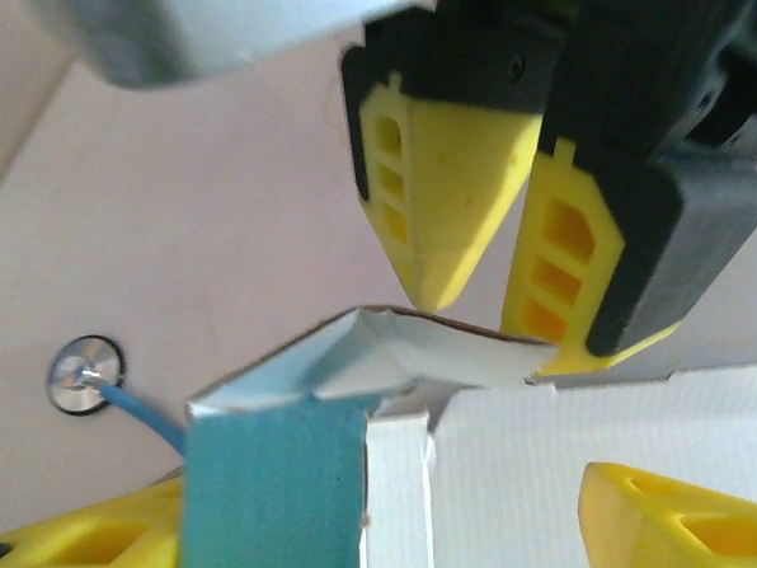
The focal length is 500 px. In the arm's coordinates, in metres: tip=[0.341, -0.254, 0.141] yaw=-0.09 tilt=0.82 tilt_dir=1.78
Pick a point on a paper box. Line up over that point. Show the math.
Paper box: pixel (311, 447)
Where the gripper would land: (415, 490)
Offset right in the picture ~ -0.002 m
Offset up in the picture ~ 0.007 m
Picture right, in the arm's axes = (cos(yaw), sin(yaw)) = (cos(-0.09), sin(-0.09)) = (0.996, -0.090)
Picture up, in the arm's axes = (-sin(yaw), cos(yaw)) = (0.090, 0.996)
Move = offset right * picture right + offset up * picture up = -0.002 * (0.996, -0.090) + 0.007 * (0.090, 0.996) = (-0.001, 0.007) m
New position = tip + move = (0.341, -0.254) + (-0.001, 0.007) = (0.340, -0.247) m
Length of the move = sqrt((-0.001)**2 + 0.007**2) = 0.007 m
Lined up already (within 0.02 m)? 0.007 < 0.02, so yes
